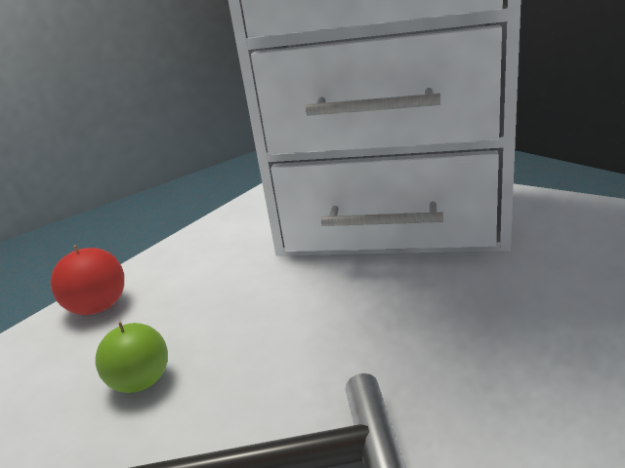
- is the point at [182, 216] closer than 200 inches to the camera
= Yes.
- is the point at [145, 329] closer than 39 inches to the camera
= Yes.
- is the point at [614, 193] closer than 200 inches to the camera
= Yes.
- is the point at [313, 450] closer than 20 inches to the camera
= Yes.
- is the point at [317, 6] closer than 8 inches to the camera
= No.
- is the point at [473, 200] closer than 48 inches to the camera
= Yes.
